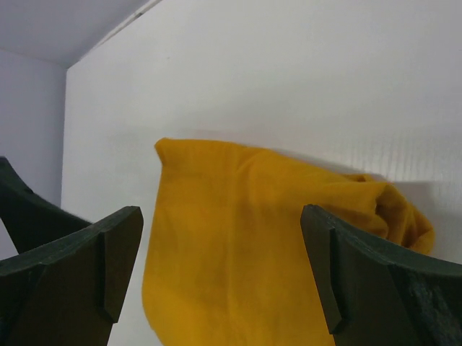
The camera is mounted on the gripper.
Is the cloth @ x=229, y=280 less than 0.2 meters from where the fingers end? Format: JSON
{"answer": true}

